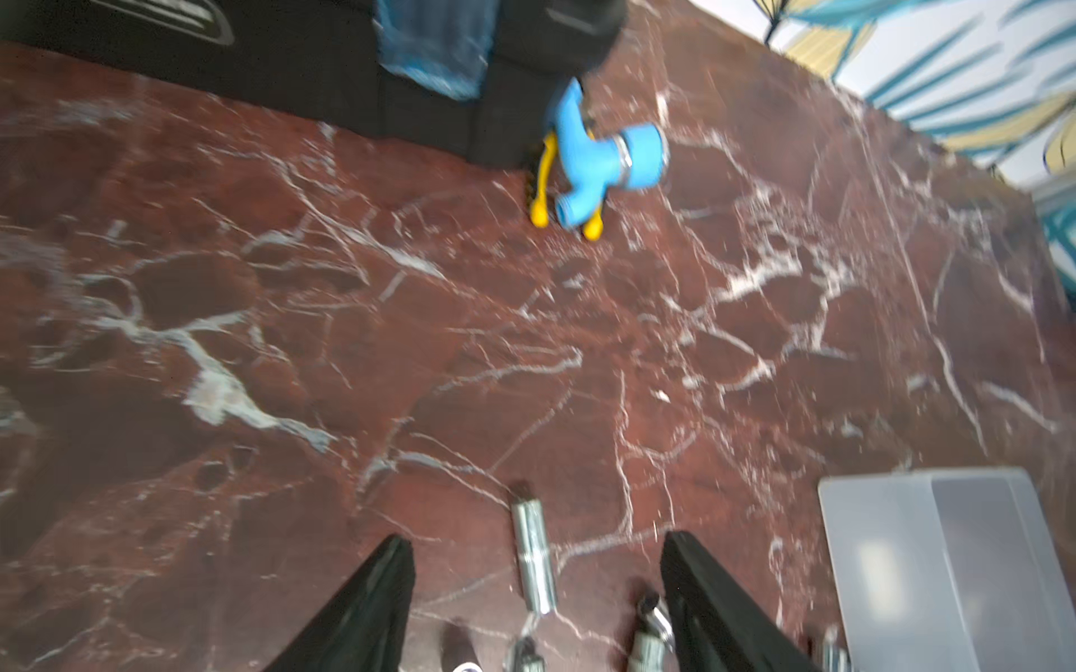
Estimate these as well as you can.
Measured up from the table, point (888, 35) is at 44 millimeters.
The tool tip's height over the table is 116 millimeters.
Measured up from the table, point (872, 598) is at 20 millimeters.
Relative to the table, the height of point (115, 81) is 0 millimeters.
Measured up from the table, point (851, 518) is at 18 millimeters.
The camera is 217 millimeters above the table.
